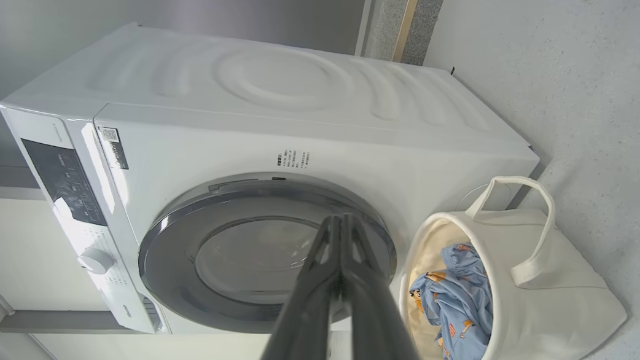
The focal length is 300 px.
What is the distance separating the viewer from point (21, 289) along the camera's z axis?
1.73 meters

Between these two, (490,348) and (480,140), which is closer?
(490,348)

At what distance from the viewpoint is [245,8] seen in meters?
1.13

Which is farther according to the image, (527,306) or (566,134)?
(566,134)

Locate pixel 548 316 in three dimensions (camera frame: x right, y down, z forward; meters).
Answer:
(0.286, 0.173, 0.356)

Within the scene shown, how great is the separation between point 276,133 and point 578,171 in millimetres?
492

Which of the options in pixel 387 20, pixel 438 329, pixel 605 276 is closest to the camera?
pixel 605 276

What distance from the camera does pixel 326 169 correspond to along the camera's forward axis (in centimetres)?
47.9

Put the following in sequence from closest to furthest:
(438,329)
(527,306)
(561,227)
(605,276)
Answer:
(527,306) → (605,276) → (561,227) → (438,329)

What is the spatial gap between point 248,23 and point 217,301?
98.7 cm

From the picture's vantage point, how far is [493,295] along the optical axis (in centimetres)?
35.3

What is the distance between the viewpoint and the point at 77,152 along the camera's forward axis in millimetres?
441

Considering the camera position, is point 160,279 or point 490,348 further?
point 160,279

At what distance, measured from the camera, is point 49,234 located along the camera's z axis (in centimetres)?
151.1

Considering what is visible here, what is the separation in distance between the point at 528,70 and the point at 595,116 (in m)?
0.18

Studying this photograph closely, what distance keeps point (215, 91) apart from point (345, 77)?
278mm

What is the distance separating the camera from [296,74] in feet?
2.04

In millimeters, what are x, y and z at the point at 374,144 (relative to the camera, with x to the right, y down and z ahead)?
(82, -55, 458)

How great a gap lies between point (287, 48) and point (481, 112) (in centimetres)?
47.1

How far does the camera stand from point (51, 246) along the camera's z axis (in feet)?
5.12

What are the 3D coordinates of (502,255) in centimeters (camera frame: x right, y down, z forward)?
(24.3, 10.1, 38.7)

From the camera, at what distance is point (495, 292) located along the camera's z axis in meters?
0.35

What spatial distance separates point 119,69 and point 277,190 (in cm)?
34.7
